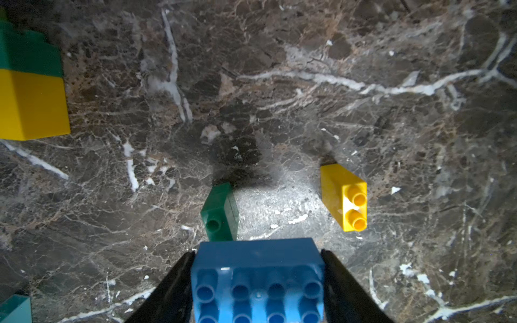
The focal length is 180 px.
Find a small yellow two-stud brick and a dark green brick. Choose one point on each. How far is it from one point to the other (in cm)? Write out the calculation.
Small yellow two-stud brick: pixel (345, 196), depth ≈ 11.5 cm
Dark green brick: pixel (220, 212), depth ≈ 11.6 cm
Difference across the image ≈ 8.0 cm
Depth difference = 11.6 - 11.5 = 0.1 cm
Straight-line distance = √(difference across the image² + depth difference²) = √(8.0² + 0.1²) = 8.0 cm
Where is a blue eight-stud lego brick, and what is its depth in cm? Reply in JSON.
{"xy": [259, 279], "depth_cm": 8.0}
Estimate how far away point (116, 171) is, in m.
0.149
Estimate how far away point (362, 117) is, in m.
0.142
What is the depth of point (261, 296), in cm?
8.0
